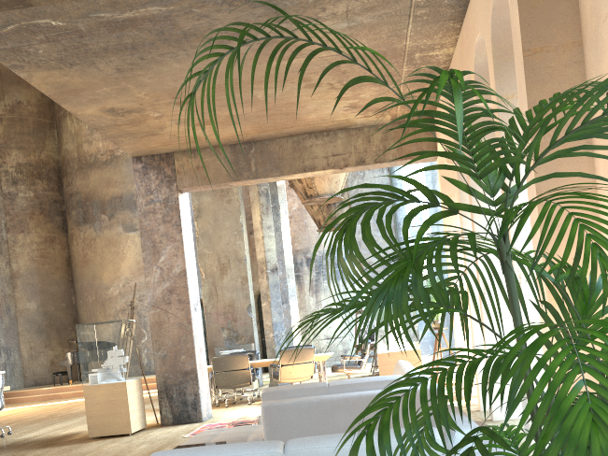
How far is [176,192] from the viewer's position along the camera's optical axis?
465 inches

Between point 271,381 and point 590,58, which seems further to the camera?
point 271,381

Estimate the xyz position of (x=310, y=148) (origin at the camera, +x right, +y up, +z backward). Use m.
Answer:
(0.09, 1.08, -11.72)

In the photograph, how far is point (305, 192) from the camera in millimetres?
16221

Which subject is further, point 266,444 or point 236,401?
point 236,401

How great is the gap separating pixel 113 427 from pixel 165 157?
3872 millimetres

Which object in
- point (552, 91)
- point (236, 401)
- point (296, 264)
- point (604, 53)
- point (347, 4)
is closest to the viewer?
point (604, 53)

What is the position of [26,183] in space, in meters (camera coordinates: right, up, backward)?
(-8.91, 1.40, -26.71)

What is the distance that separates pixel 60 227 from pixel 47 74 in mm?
20005

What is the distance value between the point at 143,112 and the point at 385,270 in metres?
8.30

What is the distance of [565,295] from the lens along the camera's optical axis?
189cm

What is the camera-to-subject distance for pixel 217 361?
13.5m

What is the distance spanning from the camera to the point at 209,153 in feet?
38.8

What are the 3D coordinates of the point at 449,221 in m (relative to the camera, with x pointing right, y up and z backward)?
(2.00, 0.07, -11.50)

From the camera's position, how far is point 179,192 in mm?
11913

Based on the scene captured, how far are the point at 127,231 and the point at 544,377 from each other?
977 inches

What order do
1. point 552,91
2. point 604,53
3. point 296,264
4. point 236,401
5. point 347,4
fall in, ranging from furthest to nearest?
point 296,264 → point 236,401 → point 347,4 → point 552,91 → point 604,53

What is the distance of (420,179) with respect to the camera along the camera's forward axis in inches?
1986

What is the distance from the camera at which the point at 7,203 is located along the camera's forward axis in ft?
86.3

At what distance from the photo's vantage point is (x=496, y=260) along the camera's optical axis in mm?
8518

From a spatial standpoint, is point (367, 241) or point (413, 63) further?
point (413, 63)

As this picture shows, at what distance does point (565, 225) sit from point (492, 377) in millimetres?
330

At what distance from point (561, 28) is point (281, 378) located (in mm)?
8984
